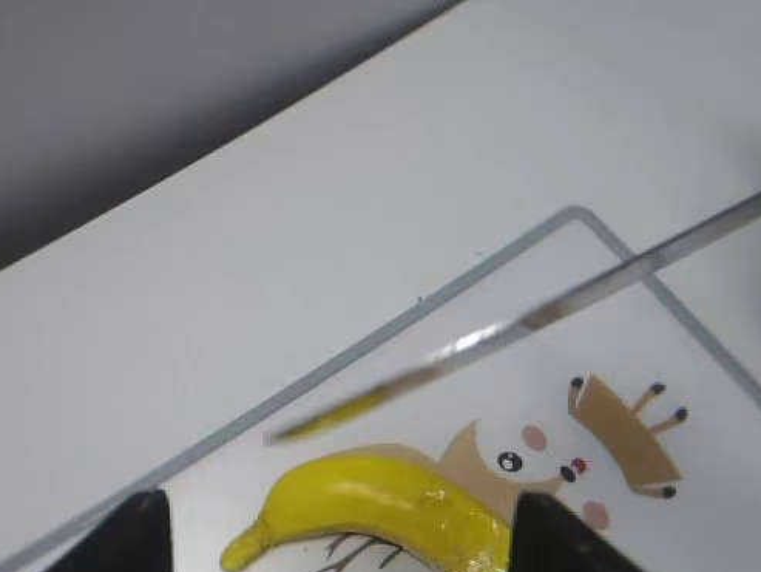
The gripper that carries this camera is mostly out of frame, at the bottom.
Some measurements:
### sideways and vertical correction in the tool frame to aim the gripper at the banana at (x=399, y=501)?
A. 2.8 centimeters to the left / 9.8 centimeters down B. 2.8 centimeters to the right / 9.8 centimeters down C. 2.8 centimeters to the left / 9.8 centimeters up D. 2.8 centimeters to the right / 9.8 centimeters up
B

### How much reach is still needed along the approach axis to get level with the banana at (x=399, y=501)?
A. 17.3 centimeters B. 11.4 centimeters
A

